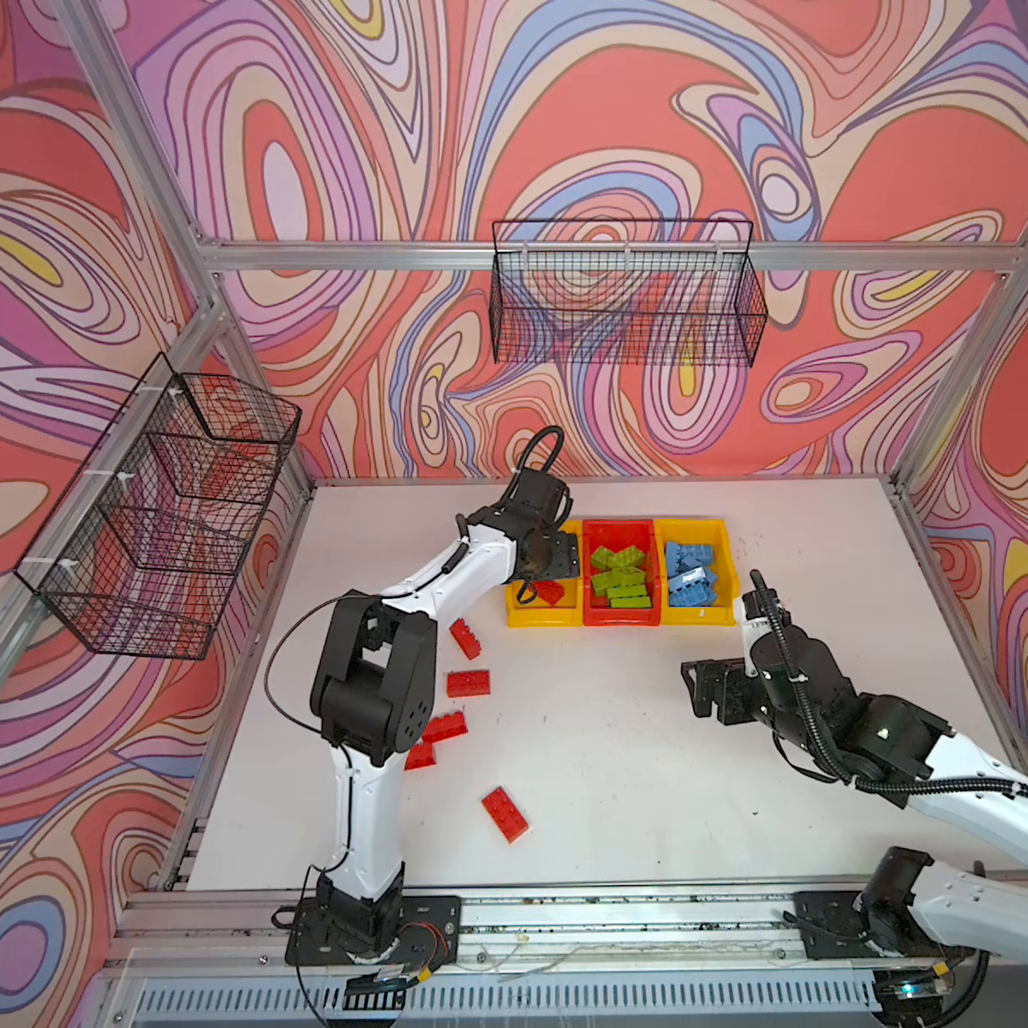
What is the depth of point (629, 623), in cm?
100.4
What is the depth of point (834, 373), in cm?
112.4
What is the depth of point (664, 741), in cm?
90.6
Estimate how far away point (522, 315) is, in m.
1.037
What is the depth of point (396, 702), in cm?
53.3
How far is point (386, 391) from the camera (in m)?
1.130
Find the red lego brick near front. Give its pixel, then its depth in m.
(511, 824), 0.813 m
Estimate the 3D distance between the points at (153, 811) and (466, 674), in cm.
43.7
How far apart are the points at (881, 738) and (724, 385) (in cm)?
75.1
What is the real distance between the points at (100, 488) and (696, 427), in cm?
92.9
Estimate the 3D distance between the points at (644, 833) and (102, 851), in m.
0.652
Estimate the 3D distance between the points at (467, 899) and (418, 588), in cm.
44.4
